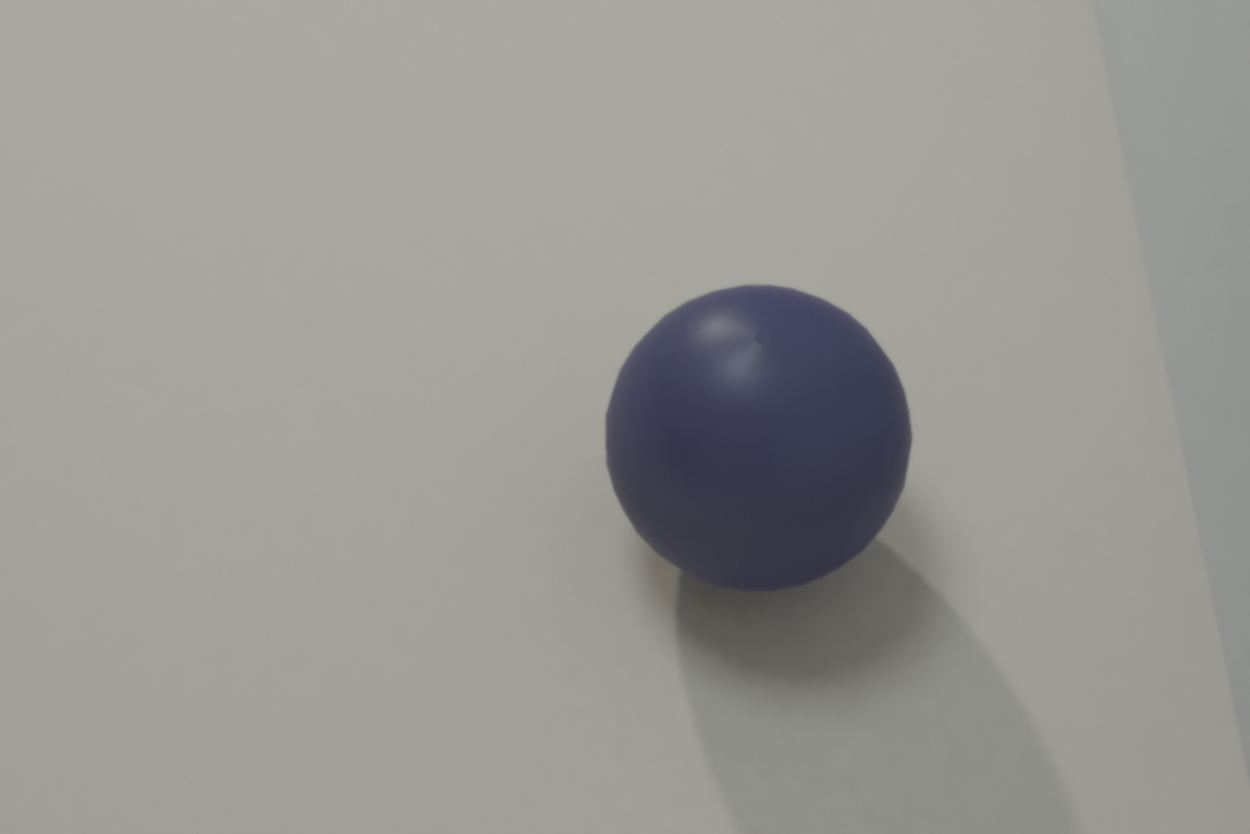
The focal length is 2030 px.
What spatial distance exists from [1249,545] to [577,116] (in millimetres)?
158

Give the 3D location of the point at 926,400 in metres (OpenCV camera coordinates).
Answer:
(0.052, -0.003, 0.350)

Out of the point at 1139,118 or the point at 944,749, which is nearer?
the point at 944,749

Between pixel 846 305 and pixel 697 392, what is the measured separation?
76 mm

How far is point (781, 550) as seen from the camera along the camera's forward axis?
0.299 m

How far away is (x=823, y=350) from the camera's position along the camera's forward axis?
0.298m

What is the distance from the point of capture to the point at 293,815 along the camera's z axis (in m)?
0.303

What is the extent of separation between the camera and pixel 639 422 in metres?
0.301

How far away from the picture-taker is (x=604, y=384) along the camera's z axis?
0.354 metres

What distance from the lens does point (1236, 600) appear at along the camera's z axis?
0.311 metres

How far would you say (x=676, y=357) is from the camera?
11.81 inches

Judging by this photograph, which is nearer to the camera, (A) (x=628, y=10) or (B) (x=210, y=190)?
(B) (x=210, y=190)

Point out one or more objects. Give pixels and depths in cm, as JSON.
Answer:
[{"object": "ball", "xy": [758, 437], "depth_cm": 29.2}]

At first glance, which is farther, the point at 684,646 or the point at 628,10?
the point at 628,10

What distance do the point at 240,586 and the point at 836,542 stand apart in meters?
0.098

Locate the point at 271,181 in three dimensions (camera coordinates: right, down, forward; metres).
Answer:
(-0.067, -0.045, 0.385)

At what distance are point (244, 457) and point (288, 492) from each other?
0.011m

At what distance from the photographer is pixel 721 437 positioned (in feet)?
0.961
